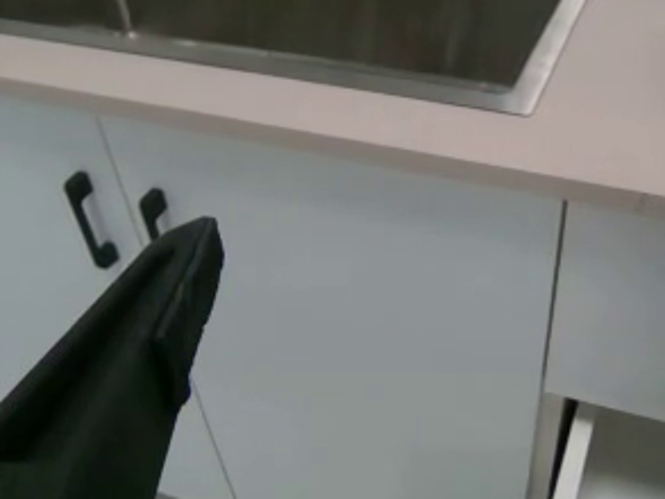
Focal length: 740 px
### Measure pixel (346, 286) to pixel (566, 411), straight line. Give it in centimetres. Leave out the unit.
22.5

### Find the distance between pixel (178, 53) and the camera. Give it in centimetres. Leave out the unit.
64.1

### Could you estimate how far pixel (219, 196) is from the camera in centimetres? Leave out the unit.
62.8

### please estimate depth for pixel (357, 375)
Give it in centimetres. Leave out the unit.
70.1

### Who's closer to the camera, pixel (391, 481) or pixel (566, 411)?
pixel (566, 411)

